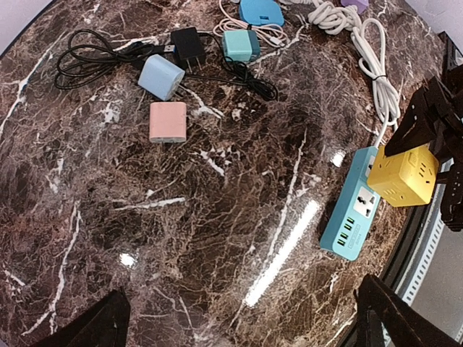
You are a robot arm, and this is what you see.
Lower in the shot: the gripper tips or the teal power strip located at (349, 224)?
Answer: the gripper tips
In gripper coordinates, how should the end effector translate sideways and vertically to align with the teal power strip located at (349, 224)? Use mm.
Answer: 156 to the right, 89 down
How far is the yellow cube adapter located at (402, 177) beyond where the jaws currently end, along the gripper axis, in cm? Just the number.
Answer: 12.6
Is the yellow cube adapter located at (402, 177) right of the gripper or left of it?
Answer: right
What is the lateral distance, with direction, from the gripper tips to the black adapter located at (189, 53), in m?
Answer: 0.049 to the left
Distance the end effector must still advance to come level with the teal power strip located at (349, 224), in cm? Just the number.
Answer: 17.6
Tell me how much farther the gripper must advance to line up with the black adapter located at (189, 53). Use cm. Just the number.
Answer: 25.4
